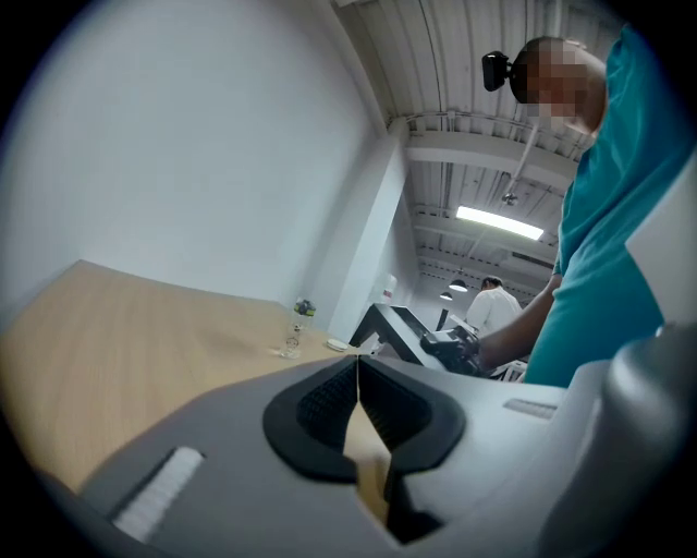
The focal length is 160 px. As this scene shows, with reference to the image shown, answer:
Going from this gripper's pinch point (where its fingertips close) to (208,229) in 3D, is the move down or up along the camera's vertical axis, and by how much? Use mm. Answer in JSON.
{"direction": "up", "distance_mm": 245}

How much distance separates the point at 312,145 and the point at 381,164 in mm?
655

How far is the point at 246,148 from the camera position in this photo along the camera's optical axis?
52.6 centimetres

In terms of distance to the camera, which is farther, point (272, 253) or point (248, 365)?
point (272, 253)

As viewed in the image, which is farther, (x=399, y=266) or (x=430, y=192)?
(x=399, y=266)

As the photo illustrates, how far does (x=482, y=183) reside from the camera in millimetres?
1587

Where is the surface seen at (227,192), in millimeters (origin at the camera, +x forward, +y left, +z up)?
(535, 503, 349)

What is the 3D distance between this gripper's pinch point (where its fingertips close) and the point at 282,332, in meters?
0.493

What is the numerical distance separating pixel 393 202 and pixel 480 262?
11.975ft

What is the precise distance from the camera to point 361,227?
113.8 cm

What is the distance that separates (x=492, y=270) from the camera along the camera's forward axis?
3.400 meters

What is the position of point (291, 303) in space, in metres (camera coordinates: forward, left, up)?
(1.033, 0.386, -0.169)

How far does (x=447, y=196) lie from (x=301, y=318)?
8.910ft

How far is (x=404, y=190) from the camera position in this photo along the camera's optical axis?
6.739ft

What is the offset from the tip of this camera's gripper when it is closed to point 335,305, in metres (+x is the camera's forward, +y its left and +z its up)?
(0.969, 0.104, -0.133)

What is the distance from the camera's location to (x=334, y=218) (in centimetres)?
116.7

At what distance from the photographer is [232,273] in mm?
656

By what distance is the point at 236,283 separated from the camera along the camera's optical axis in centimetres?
68.8

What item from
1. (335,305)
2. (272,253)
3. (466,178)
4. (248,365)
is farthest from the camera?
(466,178)

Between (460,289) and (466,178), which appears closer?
(466,178)

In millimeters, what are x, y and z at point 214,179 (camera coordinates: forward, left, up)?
(472, 528, 382)

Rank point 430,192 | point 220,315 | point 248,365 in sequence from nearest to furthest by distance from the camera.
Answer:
1. point 248,365
2. point 220,315
3. point 430,192

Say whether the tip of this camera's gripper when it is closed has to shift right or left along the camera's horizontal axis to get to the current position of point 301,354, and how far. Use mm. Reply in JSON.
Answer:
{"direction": "left", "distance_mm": 143}

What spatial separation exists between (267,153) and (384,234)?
1107 millimetres

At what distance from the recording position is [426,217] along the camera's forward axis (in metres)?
2.812

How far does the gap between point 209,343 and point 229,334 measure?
0.082 m

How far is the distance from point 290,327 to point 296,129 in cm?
96.3
